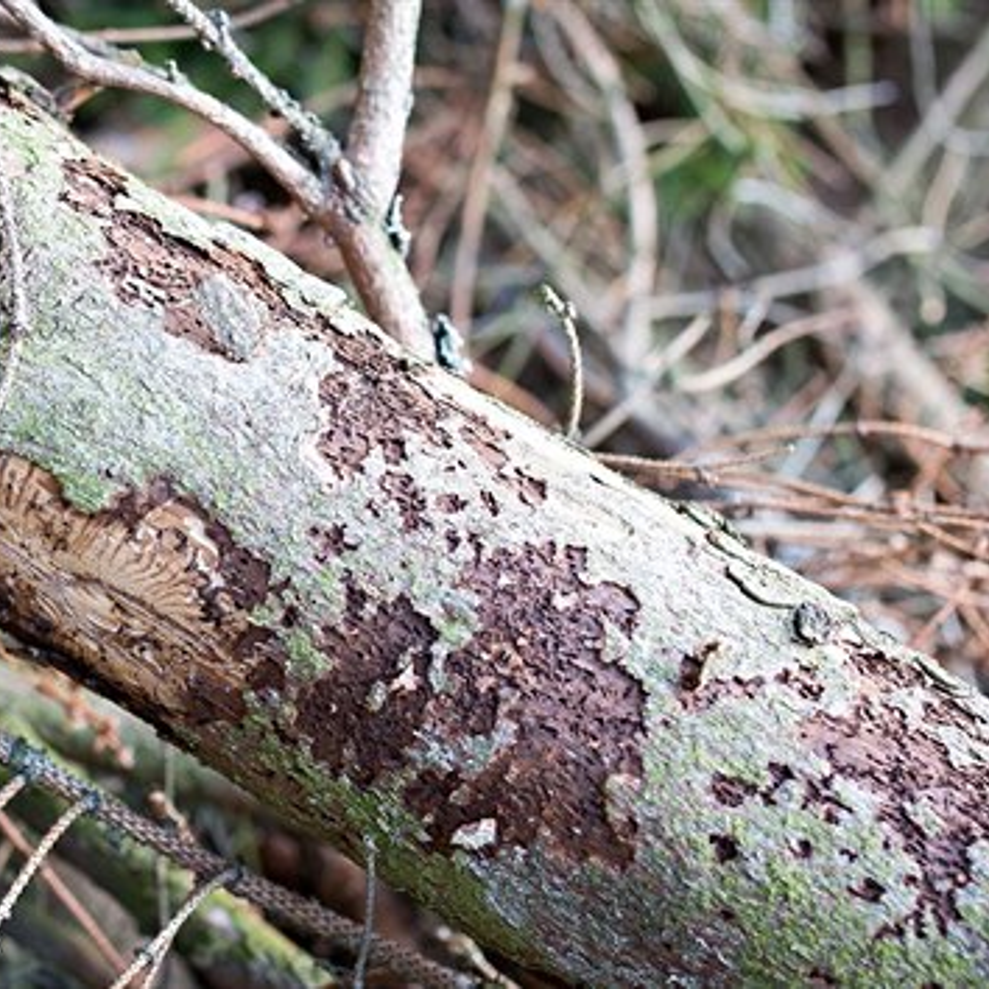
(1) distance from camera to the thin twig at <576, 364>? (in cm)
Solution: 63.7 centimeters
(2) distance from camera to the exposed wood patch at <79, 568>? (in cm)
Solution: 57.4 centimeters
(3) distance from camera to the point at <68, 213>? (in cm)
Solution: 57.7 centimeters
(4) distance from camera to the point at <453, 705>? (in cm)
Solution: 55.9 centimeters
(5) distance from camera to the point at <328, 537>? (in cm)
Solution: 56.3 centimeters
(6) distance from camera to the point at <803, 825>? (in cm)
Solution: 54.7 centimeters
